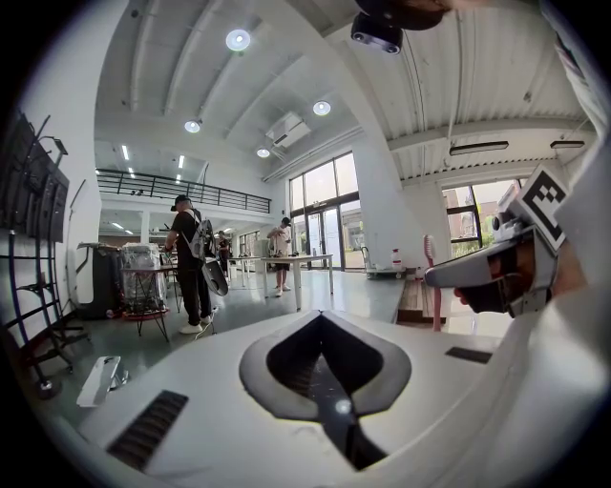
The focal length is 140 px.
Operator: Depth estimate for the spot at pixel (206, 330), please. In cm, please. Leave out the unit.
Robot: 126.9
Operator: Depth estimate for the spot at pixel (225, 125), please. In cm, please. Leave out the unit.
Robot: 356.5
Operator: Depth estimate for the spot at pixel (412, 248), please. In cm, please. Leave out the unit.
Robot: 326.0
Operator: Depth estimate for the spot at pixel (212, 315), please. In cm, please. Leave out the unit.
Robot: 163.0
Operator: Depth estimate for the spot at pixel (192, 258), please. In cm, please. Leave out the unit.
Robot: 129.2
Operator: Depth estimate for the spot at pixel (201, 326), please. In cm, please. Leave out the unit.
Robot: 132.8
